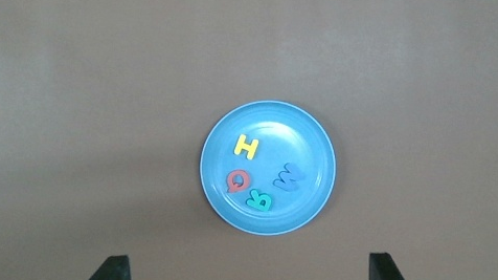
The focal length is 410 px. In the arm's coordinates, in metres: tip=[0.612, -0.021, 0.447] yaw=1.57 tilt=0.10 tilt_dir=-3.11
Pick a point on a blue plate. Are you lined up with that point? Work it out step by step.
Blue plate: at (267, 156)
Spot straight below the gripper: (268, 147)
Gap right in the image ≈ -0.003 m
Gap up in the image ≈ -0.014 m
Image right, in the arm's axes = (cos(yaw), sin(yaw)) = (cos(1.57), sin(1.57)) = (0.001, 1.000)
Image up, in the arm's axes = (-sin(yaw), cos(yaw)) = (-1.000, 0.001)
Move = gap right × image right + gap up × image up = -0.003 × (0.001, 1.000) + (-0.014) × (-1.000, 0.001) = (0.014, -0.003) m
Goal = tip + move = (0.612, -0.021) + (0.014, -0.003) = (0.626, -0.024) m
Distance to move = √(0.014² + (-0.003)²) = 0.014 m
Lined up (within 0.02 m)? 0.014 < 0.02, so yes
